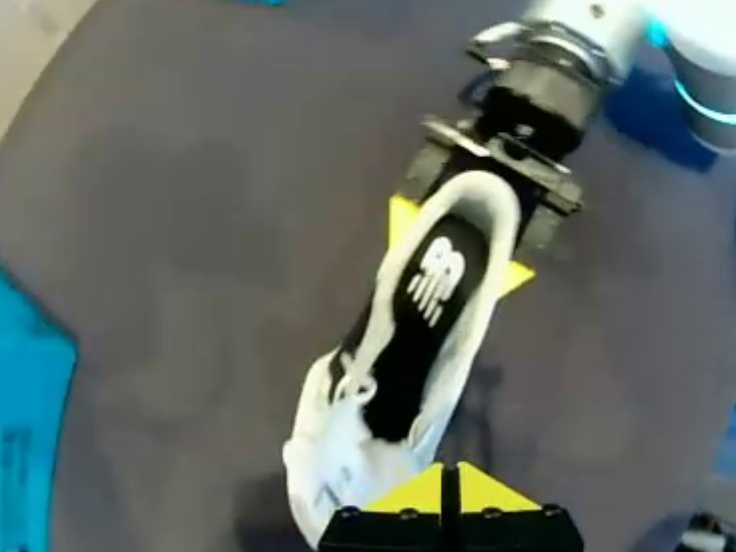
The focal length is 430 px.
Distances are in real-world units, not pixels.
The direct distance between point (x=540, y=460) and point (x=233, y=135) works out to 40.5 centimeters.
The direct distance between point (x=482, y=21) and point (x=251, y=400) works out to 43.9 centimeters.
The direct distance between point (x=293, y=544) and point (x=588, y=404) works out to 29.0 centimeters.
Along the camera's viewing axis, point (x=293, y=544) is 31.4 centimeters out.
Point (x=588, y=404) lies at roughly 32.0 centimeters from the camera.
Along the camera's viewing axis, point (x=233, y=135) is 37.9 centimeters out.
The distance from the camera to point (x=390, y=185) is 36.2 centimeters.
